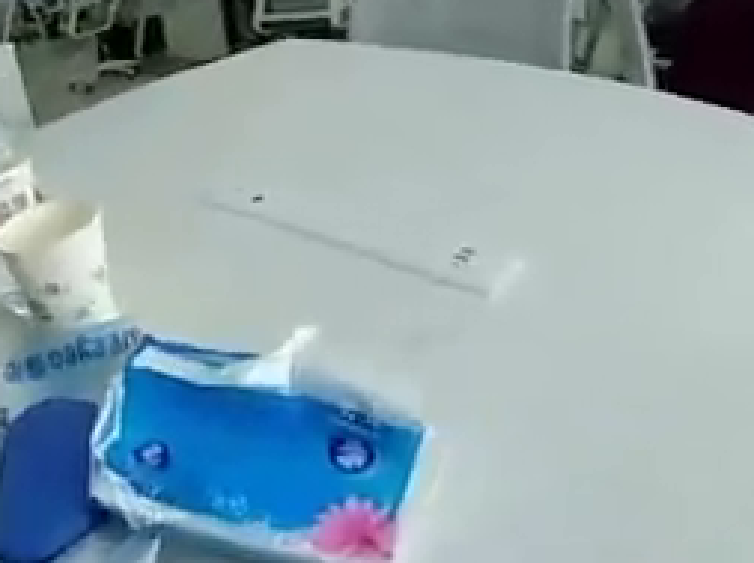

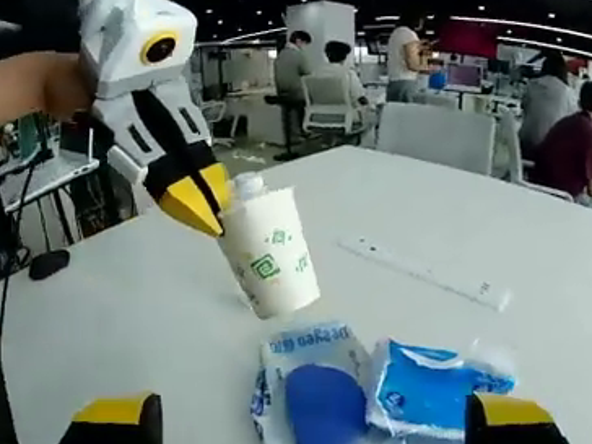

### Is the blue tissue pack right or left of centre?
right

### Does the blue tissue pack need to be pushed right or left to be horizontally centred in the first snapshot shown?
right

